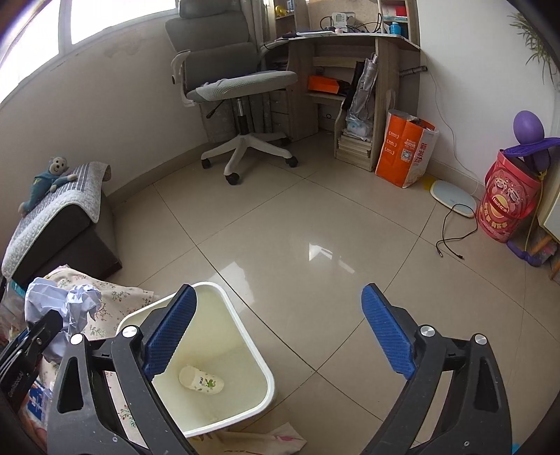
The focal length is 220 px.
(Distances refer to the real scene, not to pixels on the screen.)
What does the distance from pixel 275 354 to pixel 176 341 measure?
46.8cm

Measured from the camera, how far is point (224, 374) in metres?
0.40

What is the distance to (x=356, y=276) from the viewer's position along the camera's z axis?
0.60 metres

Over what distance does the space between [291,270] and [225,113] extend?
105.5cm

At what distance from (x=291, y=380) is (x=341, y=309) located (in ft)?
0.76

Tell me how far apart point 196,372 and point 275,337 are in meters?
0.22

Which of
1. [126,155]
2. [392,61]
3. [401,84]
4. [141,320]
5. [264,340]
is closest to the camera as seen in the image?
[141,320]

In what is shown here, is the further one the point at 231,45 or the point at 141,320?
the point at 231,45

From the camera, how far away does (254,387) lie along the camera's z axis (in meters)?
0.38

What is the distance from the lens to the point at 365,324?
0.49m

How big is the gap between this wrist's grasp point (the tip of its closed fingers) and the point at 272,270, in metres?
0.53

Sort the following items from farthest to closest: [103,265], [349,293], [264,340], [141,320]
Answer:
[103,265], [349,293], [264,340], [141,320]

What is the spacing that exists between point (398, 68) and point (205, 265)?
4.126ft

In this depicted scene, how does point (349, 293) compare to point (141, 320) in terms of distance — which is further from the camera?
point (349, 293)

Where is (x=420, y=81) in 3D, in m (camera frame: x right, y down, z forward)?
(0.698, -0.734, 0.718)

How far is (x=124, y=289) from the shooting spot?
1.358 ft

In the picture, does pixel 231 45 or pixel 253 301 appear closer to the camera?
pixel 253 301

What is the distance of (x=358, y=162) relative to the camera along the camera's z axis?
40.75 inches

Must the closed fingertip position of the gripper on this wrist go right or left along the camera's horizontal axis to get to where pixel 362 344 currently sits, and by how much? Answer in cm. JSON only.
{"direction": "right", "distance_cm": 20.4}

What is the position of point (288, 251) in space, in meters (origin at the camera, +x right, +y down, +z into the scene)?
(0.026, 0.074, 0.699)

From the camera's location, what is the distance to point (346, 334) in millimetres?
482

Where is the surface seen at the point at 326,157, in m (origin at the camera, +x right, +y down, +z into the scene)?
(0.260, -0.399, 1.148)

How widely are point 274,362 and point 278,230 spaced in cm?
44.7

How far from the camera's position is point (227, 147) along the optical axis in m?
1.14

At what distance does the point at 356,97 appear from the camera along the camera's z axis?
31.35 inches

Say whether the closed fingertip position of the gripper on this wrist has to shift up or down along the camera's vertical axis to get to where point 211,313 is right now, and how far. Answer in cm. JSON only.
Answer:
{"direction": "down", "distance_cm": 11.2}

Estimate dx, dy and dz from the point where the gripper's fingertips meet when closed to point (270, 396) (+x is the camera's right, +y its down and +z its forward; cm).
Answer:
(-1.3, 15.6, 6.4)
